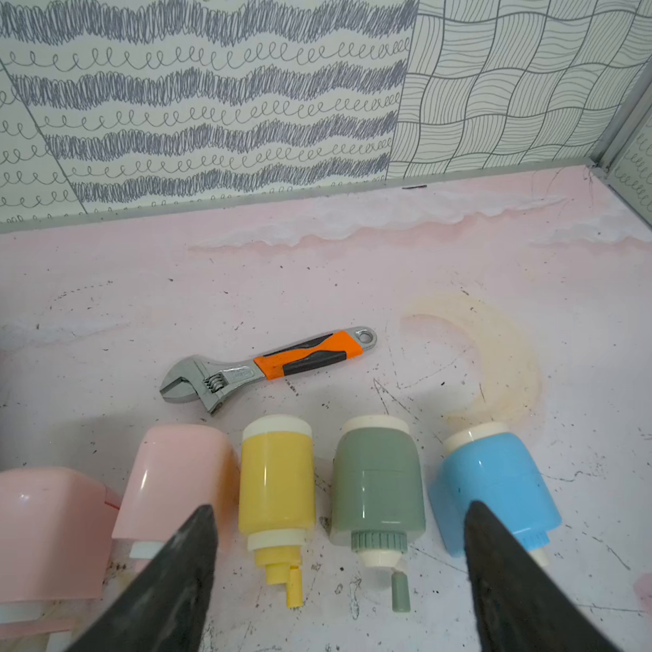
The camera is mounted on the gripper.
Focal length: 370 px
**whats the distance gripper tips -> the blue pencil sharpener located at column 491, row 486
Measure in millimeters.**
about 167 mm

**whats the distance gripper tips -> the orange-handled wrench located at column 266, row 364
Measure in millimeters.**
about 252 mm

